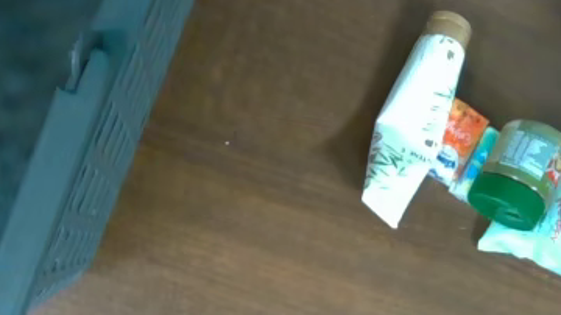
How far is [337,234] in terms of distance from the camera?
1.556 feet

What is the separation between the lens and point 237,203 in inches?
18.54

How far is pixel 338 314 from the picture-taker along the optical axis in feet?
1.507

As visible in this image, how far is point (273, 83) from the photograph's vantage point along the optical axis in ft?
1.635

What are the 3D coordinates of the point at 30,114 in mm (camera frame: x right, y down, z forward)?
(-204, -34, 443)

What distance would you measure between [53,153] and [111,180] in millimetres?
189

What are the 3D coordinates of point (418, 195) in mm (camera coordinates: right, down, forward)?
(137, 38, 490)

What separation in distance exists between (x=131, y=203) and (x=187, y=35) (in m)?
0.166

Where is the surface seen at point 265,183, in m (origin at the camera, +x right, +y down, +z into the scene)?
(-0.013, 0.025, 0.477)

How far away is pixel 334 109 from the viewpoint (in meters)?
0.500

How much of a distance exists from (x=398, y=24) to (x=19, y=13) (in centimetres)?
34.8

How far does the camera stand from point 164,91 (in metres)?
0.486

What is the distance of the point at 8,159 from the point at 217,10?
227 mm

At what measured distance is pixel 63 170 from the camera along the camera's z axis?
19.9 cm

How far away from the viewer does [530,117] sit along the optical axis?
1.712 ft

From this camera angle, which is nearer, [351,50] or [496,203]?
[496,203]

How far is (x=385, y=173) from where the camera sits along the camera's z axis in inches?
17.38

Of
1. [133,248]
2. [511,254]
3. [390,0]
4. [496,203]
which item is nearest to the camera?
[496,203]

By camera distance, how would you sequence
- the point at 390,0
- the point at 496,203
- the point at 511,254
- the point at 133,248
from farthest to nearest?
the point at 390,0
the point at 511,254
the point at 133,248
the point at 496,203

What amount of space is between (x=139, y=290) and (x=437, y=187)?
29.6 centimetres

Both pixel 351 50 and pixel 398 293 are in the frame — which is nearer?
pixel 398 293

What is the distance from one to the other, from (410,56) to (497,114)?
0.118 m
